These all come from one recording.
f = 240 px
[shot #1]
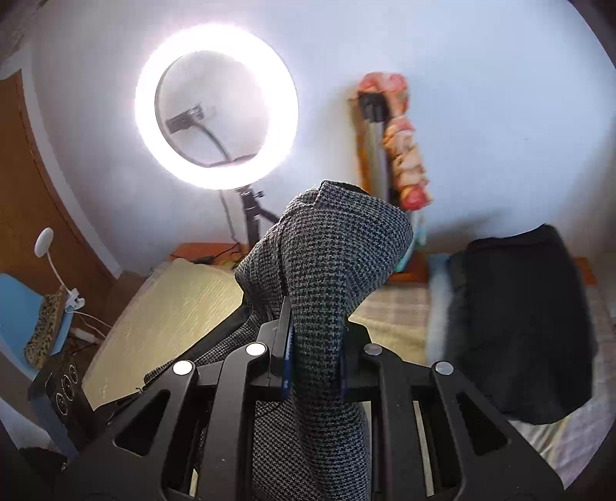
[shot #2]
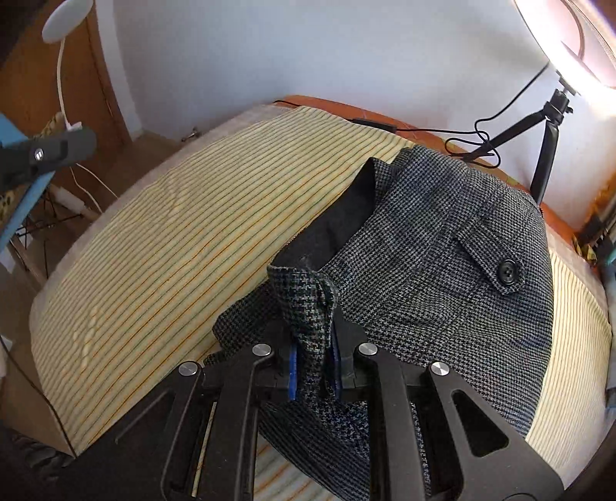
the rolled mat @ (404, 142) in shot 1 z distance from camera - 22.8 centimeters.
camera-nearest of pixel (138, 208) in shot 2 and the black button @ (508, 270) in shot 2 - The black button @ (508, 270) in shot 2.
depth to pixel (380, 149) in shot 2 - 27.9 centimeters.
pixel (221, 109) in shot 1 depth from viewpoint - 30.0 centimeters.
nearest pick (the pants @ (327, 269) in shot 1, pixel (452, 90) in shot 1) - The pants @ (327, 269) in shot 1.
